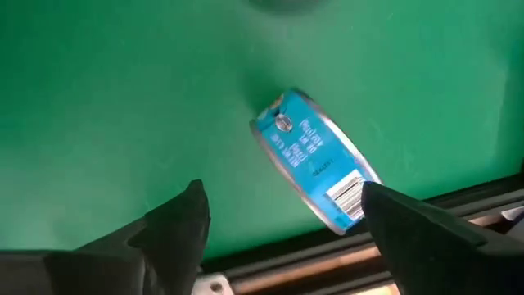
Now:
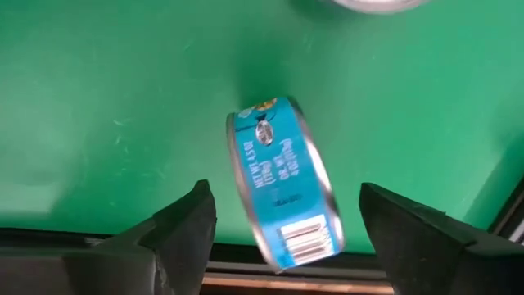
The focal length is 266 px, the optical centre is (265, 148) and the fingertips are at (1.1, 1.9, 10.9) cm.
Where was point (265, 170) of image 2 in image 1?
[296, 151]
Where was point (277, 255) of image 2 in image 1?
[333, 217]
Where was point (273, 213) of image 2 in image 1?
[315, 181]
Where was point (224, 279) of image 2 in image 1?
[300, 268]
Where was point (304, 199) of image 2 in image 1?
[335, 161]
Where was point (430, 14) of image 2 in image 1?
out of view
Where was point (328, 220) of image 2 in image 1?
[362, 171]
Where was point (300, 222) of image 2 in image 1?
[340, 181]
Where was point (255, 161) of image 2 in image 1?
[285, 147]
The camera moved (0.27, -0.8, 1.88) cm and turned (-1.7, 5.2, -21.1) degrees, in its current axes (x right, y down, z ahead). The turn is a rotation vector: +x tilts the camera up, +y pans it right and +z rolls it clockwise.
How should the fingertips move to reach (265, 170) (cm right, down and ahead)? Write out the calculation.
Match in image 1: (296, 151)
Lens distortion: small
Without the rotation = (296, 151) rotated by (1.7, -5.2, 21.1) degrees = (271, 150)
Shift in y = 150 − 170 = -20 px
Pixels from centre = 150 − 148 = 2 px
Depth = (focal length × move down − pixels from centre × move ahead) ÷ shift = (266 × (-0.8) − 2 × 1.88) ÷ (-20) = (-212.8 − 3.76) ÷ (-20) = -216.56 ÷ (-20) = 10.8 cm
Right of the camera = (x − centre x) × depth ÷ focal length = (265 − 265) × 10.8 ÷ 266 = 0.0 cm
Down from the camera = (y − centre y) × depth ÷ focal length = (170 − 148) × 10.8 ÷ 266 = 0.9 cm
From the fingertips = (right, down, depth) − fingertips = (0.0, 0.9, 10.8) − (1.1, 1.9, 10.9) = (-1.1, -1.0, -0.1) cm
If I closed now, would that point be between the fingertips? yes
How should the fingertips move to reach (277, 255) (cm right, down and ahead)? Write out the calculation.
Match in image 1: (333, 217)
Lens distortion: small
Without the rotation = (333, 217) rotated by (1.7, -5.2, 21.1) degrees = (281, 223)
Shift in y = 223 − 255 = -32 px
Pixels from centre = 223 − 148 = 75 px
Depth = (focal length × move down − pixels from centre × move ahead) ÷ shift = (266 × (-0.8) − 75 × 1.88) ÷ (-32) = (-212.8 − 141) ÷ (-32) = -353.8 ÷ (-32) = 11.1 cm
Right of the camera = (x − centre x) × depth ÷ focal length = (277 − 265) × 11.1 ÷ 266 = 0.5 cm
Down from the camera = (y − centre y) × depth ÷ focal length = (255 − 148) × 11.1 ÷ 266 = 4.5 cm
From the fingertips = (right, down, depth) − fingertips = (0.5, 4.5, 11.1) − (1.1, 1.9, 10.9) = (-0.6, 2.6, 0.2) cm
If I closed now, would that point be between the fingertips? no
